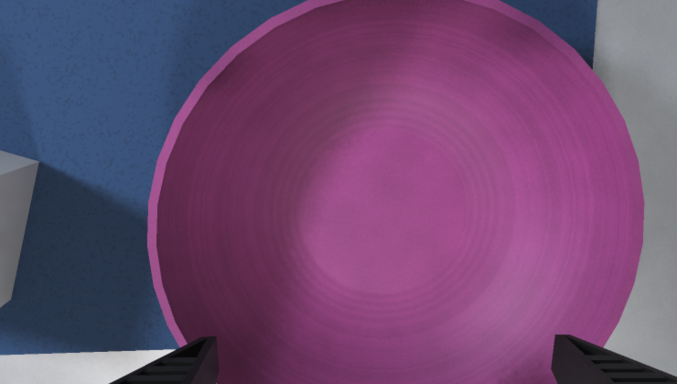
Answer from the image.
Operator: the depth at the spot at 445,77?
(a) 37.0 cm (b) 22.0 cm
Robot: b
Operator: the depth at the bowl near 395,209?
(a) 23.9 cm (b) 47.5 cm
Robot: a
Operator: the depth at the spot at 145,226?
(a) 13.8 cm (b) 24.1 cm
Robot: b
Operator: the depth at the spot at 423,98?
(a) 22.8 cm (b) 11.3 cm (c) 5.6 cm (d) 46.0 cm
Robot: a
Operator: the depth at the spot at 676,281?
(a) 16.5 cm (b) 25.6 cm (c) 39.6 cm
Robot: b
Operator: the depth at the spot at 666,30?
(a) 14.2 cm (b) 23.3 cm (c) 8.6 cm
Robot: b
